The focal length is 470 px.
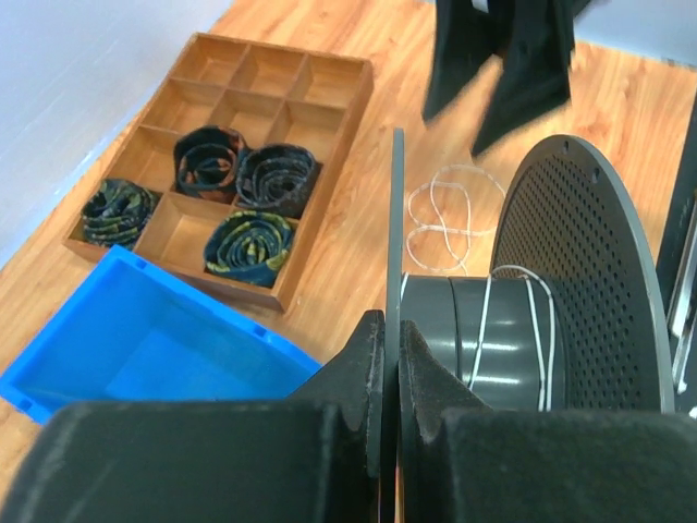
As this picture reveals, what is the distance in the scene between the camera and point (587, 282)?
140 millimetres

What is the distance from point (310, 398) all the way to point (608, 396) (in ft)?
0.295

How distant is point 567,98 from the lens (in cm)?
32.4

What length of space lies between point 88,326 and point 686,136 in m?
0.727

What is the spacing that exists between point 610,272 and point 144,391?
19.44 inches

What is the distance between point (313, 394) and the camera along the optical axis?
8.4 centimetres

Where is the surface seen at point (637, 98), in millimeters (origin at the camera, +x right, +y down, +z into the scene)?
(394, -222, 603)

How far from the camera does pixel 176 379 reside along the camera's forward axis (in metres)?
0.508

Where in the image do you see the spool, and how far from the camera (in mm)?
(577, 274), 148 mm

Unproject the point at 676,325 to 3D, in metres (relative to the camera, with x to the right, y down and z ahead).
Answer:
(0.349, 0.068, 0.465)

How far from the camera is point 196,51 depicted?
684 millimetres

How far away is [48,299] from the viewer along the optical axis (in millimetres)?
575

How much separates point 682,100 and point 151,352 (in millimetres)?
737

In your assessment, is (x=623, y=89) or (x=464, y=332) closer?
(x=464, y=332)

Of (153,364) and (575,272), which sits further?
(153,364)

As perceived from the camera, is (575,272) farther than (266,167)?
No

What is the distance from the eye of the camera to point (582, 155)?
149 mm

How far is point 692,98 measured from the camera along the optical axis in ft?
1.943
